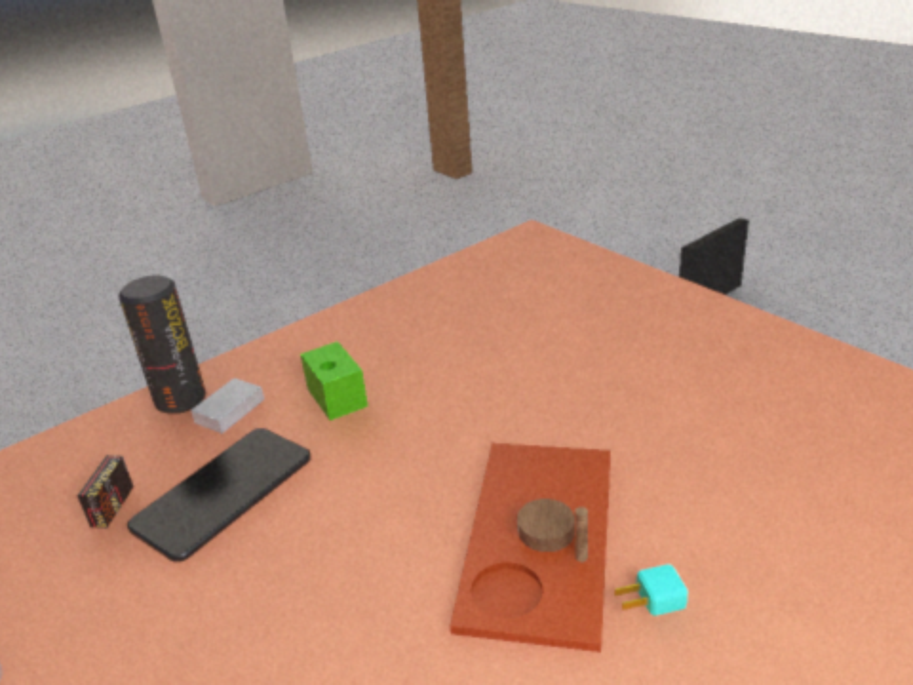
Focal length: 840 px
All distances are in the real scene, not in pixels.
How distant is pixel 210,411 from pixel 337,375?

Approximately 13.1 cm.

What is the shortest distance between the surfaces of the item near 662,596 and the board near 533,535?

Approximately 0.7 cm.

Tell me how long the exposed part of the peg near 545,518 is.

Approximately 1.3 cm.

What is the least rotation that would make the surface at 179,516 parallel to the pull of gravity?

Approximately 90 deg.

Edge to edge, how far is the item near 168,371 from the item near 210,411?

Approximately 1.6 cm.

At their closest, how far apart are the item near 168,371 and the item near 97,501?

Approximately 10.3 cm.

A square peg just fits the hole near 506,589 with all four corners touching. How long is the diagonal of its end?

Approximately 5.1 cm.

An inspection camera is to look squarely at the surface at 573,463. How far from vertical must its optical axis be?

Approximately 0 deg.

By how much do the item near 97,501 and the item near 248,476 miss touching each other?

Approximately 1.9 cm.

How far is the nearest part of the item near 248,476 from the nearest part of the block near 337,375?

Approximately 4.7 cm.

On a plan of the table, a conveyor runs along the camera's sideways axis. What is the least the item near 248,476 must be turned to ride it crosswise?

Approximately 39 deg.

